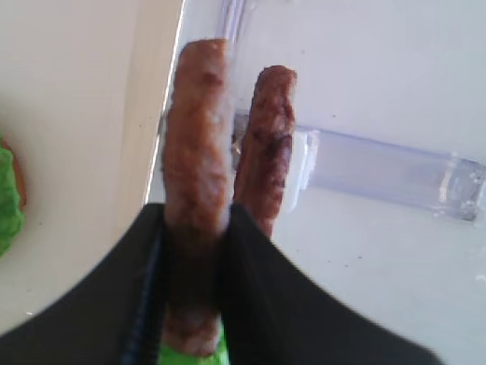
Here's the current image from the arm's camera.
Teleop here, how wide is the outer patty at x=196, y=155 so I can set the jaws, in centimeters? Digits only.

1.4

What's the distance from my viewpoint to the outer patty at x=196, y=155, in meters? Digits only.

0.100

